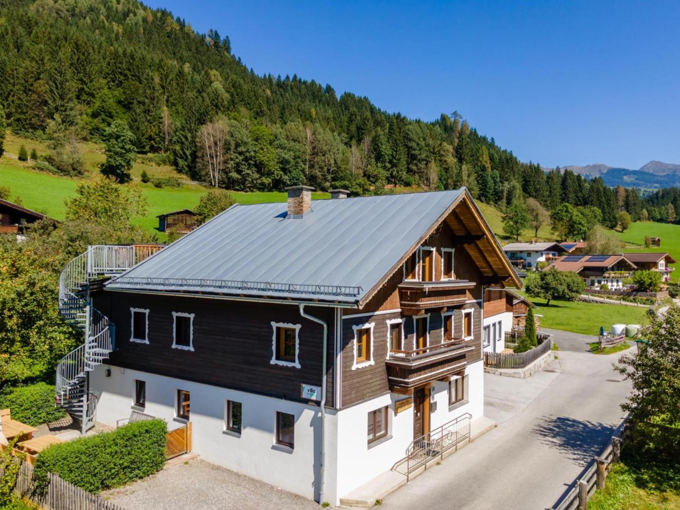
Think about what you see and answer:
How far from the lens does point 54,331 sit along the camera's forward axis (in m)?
23.7

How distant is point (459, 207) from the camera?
65.3 feet

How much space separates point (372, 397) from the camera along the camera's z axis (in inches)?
673

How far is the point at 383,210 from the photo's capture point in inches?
823

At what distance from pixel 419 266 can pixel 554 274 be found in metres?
54.4

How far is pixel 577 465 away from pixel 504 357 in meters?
15.6

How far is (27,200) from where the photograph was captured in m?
69.8

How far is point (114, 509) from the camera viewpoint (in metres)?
12.1

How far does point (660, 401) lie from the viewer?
17.7 m

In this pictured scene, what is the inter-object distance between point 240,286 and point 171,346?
5261 millimetres

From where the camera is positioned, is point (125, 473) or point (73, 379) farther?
point (73, 379)

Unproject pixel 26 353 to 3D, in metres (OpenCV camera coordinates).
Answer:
(-14.60, 4.61, 22.73)

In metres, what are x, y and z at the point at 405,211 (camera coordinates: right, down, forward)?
(2.62, -1.74, 20.08)

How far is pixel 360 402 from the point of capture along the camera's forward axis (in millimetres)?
16547

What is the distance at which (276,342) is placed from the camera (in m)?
17.3

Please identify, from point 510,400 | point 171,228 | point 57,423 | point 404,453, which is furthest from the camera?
point 171,228

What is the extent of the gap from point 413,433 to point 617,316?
54664 mm

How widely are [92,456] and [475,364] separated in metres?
16.9

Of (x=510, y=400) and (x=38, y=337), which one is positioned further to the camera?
(x=510, y=400)

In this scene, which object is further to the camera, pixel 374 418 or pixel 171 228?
pixel 171 228

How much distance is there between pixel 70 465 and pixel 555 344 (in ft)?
138

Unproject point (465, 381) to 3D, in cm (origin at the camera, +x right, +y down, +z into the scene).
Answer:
(593, 599, 2340)

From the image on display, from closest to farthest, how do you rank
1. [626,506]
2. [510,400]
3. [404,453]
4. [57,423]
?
[626,506], [404,453], [57,423], [510,400]
